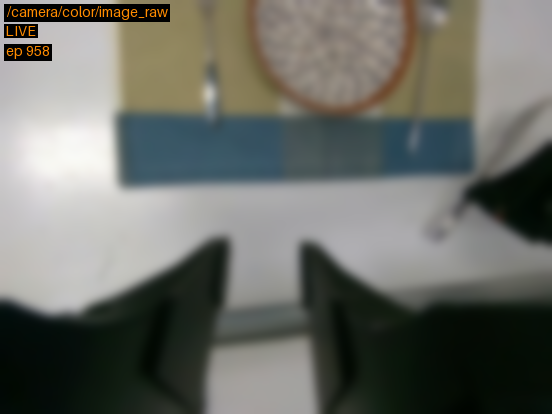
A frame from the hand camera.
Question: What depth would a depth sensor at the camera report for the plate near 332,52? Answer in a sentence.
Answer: Seen from the camera, the plate near 332,52 lies at a depth of 16.3 inches.

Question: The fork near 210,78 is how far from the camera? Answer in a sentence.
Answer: The camera's distance to the fork near 210,78 comes out to 15.2 inches.

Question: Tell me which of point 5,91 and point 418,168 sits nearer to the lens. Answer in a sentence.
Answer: Between point 418,168 and point 5,91, the nearer to the camera turns out to be point 5,91.

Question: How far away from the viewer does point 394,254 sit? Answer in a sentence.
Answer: Point 394,254 is at a depth of 18.6 inches.

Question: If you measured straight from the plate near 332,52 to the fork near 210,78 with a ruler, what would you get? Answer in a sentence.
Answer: From the plate near 332,52 to the fork near 210,78 it is 6.0 inches.

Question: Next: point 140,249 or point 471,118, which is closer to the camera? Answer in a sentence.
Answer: Of point 140,249 and point 471,118, nearest the camera position is point 140,249.

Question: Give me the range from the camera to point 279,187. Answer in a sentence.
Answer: Measured from the camera, point 279,187 is 16.5 inches away.

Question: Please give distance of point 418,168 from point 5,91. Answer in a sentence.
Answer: Measured point to point, point 418,168 and point 5,91 are 19.3 inches apart.

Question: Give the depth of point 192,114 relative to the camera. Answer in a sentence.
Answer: Point 192,114 appears at a camera distance of 15.2 inches.

